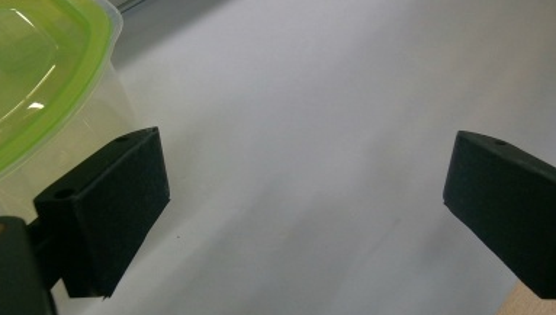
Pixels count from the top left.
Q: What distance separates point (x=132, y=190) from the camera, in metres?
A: 0.084 metres
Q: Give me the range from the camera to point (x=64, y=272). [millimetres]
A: 70 millimetres
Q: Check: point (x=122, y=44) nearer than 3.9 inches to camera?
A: no
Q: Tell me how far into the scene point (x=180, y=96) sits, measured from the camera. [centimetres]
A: 16.8 centimetres
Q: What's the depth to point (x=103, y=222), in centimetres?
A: 7.3 centimetres
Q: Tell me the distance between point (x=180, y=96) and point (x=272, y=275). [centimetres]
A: 10.3 centimetres
